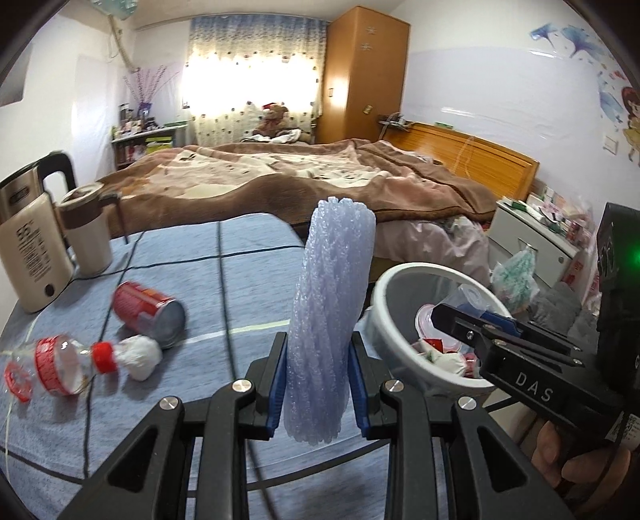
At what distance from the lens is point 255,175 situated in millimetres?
866

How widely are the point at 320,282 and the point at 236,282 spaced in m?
0.231

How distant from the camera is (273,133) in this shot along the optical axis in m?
2.207

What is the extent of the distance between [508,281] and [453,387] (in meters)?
0.760

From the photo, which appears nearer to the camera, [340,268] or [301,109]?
[340,268]

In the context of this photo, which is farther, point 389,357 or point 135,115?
point 135,115

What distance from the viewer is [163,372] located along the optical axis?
187 mm

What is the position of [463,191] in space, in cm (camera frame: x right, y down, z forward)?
(68.0, -39.1, 94.5)

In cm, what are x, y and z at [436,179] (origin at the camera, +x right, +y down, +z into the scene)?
(61.2, -48.7, 107.9)

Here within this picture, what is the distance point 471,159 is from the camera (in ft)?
3.793

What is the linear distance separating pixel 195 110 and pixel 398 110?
2.024 m

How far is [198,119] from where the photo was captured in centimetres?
195.8

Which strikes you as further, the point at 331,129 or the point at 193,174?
the point at 331,129

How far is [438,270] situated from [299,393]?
36.8cm

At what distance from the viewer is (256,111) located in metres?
2.131

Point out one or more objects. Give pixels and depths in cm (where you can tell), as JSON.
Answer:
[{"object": "clear plastic bottle", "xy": [60, 366]}, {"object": "blue checked tablecloth", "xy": [256, 280], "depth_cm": 31.3}]

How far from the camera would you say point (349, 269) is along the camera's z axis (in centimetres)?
10.2

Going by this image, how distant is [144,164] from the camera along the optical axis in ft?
3.074
